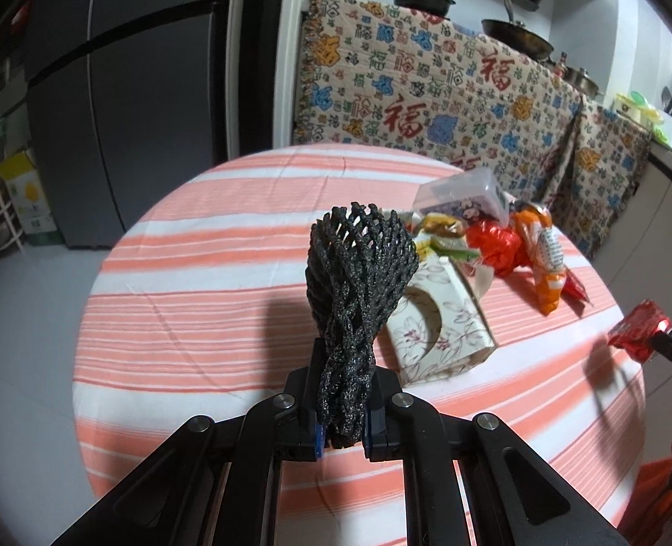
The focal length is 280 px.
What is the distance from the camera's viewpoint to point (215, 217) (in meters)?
0.276

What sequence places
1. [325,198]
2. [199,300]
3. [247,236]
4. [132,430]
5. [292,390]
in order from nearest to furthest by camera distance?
[292,390], [132,430], [199,300], [247,236], [325,198]

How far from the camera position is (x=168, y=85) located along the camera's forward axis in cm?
53.2

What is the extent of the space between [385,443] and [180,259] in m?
0.230

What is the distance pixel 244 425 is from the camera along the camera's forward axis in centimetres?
6.8

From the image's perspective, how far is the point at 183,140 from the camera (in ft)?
2.159

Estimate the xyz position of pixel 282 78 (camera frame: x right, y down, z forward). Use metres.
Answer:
(-0.136, -0.495, 0.574)

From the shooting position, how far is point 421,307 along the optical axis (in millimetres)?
175

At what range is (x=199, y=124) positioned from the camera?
2.078 ft

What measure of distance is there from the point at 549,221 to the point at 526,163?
72.3 cm

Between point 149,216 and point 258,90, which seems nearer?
point 149,216

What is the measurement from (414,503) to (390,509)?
0.103 m

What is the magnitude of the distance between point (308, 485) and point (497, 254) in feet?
0.818

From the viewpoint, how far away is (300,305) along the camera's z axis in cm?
20.9

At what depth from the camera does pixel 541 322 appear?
0.733 ft

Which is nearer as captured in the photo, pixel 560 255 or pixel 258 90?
pixel 560 255

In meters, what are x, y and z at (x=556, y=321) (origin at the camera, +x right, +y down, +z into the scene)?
(0.236, 0.052, 0.226)

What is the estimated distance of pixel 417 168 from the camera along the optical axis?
1.477 ft

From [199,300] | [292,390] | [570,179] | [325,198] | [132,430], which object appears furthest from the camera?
[570,179]

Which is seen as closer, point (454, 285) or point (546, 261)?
point (454, 285)

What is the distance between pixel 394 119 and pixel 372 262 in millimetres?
762

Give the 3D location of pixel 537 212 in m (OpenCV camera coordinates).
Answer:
(0.270, -0.081, 0.296)
